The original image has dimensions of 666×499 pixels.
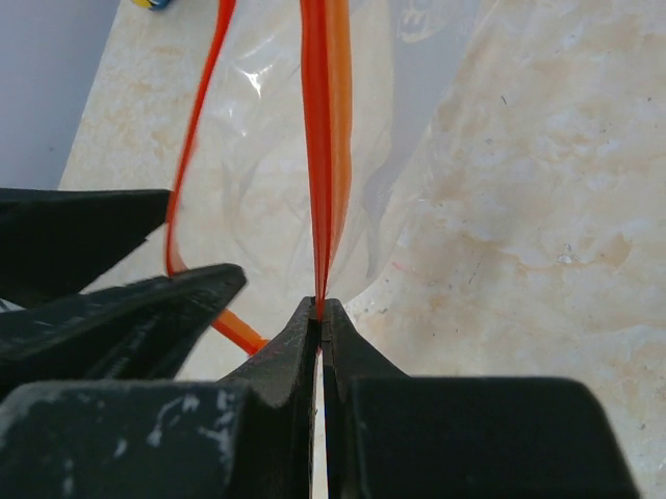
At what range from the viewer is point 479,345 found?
0.886ft

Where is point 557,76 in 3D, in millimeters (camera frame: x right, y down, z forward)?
(150, -118, 270)

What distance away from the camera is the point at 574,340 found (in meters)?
0.243

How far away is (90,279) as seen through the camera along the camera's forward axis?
0.183 m

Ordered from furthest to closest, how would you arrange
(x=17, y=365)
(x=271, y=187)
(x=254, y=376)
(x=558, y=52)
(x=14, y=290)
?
(x=271, y=187) → (x=558, y=52) → (x=14, y=290) → (x=17, y=365) → (x=254, y=376)

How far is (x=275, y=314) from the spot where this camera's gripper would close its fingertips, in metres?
0.219

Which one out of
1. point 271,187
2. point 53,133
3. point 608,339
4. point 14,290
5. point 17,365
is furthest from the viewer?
point 53,133

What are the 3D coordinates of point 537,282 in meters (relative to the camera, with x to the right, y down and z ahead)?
(0.130, 0.019, 0.258)

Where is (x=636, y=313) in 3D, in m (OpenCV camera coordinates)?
(0.173, 0.035, 0.230)

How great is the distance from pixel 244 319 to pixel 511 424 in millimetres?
365

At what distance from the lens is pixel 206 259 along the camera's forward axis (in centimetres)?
41.5

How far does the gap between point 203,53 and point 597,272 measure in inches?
17.80

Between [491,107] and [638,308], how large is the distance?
0.526 feet

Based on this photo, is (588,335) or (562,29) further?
(562,29)

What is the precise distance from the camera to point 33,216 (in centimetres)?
15.3

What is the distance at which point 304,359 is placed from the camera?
93mm

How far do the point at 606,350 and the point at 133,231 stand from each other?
0.262m

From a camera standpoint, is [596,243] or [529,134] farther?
[529,134]

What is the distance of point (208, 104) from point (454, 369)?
14.60 inches

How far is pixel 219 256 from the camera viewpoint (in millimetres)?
406

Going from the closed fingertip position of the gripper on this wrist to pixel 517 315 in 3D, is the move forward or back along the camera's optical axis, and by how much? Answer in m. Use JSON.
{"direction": "forward", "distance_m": 0.112}

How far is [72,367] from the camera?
116mm

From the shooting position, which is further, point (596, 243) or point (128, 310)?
point (596, 243)

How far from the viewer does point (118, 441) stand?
30mm

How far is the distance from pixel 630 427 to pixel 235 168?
1.218ft

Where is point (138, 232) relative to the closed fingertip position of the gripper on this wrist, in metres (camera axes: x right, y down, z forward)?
(-0.084, -0.029, 0.035)

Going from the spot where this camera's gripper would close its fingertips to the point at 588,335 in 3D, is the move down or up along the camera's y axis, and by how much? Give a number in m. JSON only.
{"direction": "down", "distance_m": 0.029}
